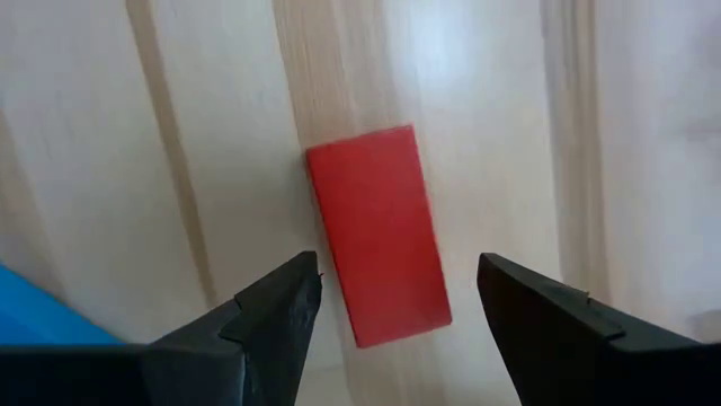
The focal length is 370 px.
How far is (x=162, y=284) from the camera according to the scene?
0.124m

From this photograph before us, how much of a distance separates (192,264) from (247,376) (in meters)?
0.074

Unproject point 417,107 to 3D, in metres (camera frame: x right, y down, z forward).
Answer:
(0.017, -0.033, 0.123)

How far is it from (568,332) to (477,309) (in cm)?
7.8

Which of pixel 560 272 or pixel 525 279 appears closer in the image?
pixel 525 279

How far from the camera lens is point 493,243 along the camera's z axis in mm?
135

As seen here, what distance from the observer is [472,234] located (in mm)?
134

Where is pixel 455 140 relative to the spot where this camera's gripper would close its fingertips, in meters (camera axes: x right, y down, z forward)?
(0.020, -0.041, 0.018)

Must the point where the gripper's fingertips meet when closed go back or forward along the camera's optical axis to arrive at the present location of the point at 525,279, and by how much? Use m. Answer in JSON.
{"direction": "back", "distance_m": 0.026}

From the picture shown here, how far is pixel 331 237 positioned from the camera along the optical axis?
0.098 metres

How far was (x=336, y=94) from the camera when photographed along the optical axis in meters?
0.120

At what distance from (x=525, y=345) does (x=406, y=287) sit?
0.034 m

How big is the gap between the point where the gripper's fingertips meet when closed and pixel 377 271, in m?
0.011

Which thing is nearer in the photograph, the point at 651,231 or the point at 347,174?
the point at 347,174

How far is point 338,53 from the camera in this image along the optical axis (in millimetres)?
117

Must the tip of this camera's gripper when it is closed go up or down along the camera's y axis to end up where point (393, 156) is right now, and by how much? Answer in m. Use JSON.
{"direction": "up", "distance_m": 0.031}

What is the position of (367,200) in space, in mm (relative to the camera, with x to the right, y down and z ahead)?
(0, -1, 97)

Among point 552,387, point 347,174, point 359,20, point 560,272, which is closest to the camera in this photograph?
point 552,387

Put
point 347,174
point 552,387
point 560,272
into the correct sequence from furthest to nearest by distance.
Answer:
point 560,272 → point 347,174 → point 552,387

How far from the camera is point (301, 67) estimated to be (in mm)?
117

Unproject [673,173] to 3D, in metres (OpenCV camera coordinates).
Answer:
(0.118, -0.012, 0.139)

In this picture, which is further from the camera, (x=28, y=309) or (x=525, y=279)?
(x=28, y=309)

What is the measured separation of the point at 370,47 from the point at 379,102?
0.057 ft

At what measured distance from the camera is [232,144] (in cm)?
11.8

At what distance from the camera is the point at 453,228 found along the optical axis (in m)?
0.132

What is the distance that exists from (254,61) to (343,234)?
6.3 cm

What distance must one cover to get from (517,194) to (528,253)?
23 millimetres
